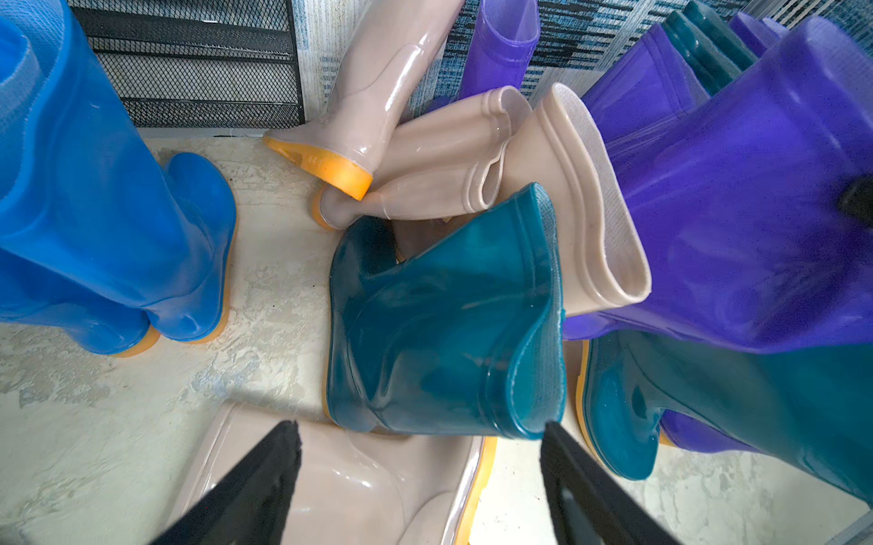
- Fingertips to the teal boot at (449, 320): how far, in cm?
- 12.9 cm
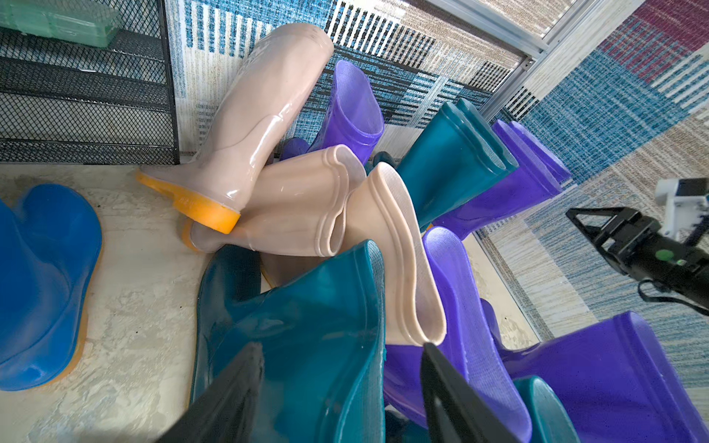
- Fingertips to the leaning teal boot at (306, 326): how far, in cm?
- 15.4 cm
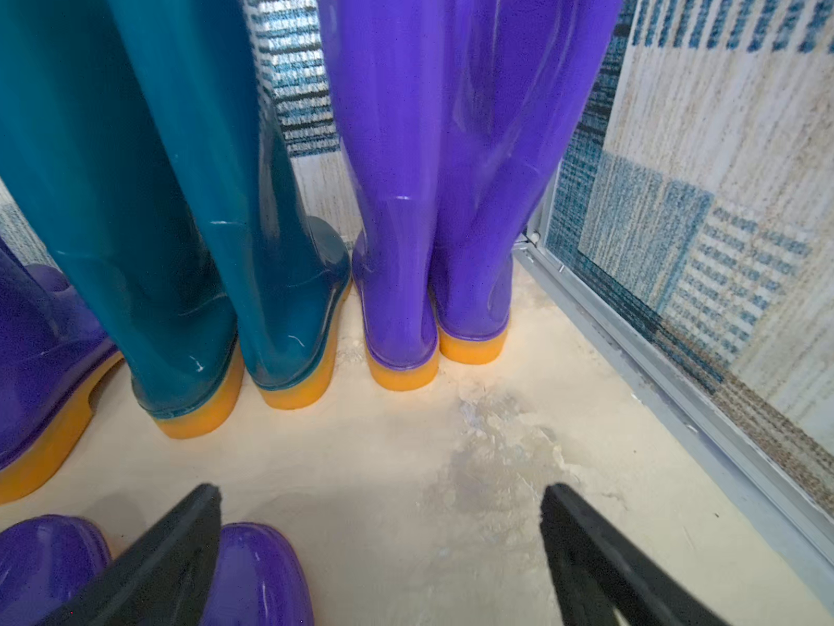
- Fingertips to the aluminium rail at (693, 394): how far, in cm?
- 32.0 cm
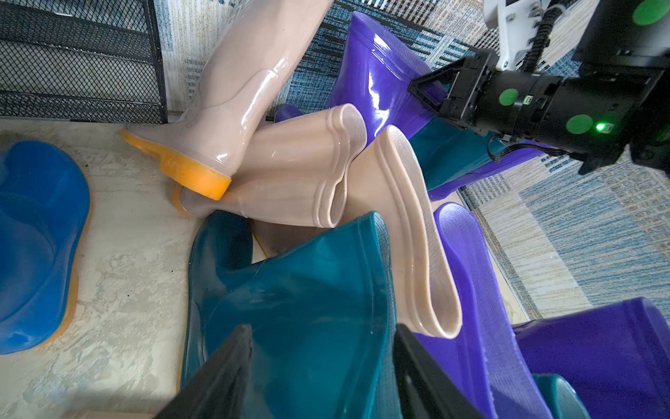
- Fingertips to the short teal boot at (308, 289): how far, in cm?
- 12.0 cm
